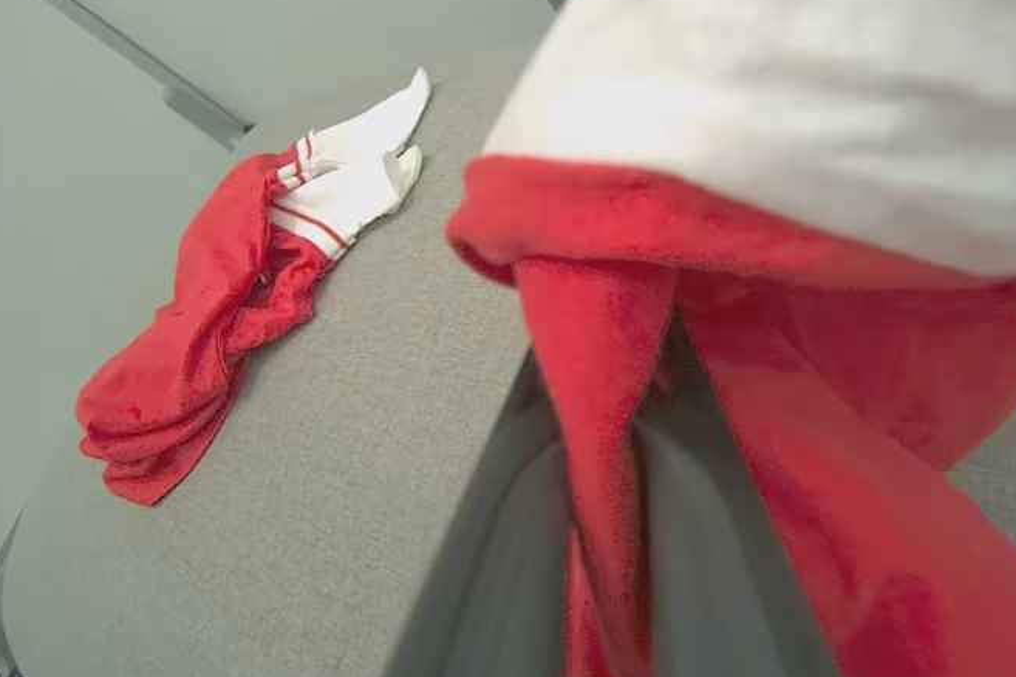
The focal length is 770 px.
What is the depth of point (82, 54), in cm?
124.4
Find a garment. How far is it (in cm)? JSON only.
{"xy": [293, 203], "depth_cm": 46.7}
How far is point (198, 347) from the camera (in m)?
0.43
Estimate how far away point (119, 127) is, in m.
1.30
